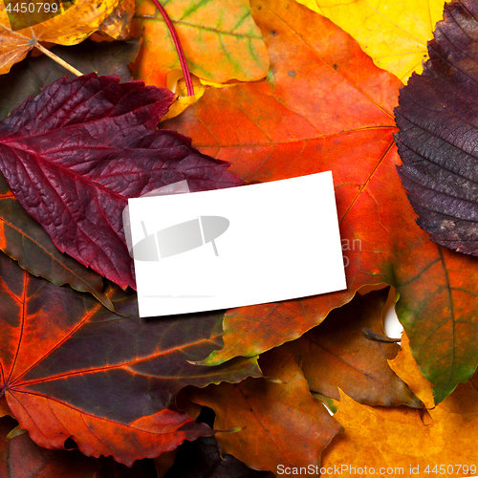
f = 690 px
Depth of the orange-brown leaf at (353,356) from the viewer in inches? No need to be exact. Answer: 12 inches.
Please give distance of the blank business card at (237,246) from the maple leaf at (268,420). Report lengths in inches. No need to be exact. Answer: 3 inches.
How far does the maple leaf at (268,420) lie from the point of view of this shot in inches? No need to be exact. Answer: 12 inches.
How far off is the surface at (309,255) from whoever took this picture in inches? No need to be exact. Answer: 12 inches.
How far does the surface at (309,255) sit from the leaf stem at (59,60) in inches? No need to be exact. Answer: 5 inches.
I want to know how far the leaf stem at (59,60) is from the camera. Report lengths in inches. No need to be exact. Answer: 12 inches.
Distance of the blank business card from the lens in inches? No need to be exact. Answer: 12 inches.
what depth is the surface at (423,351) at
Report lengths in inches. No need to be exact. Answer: 11 inches.
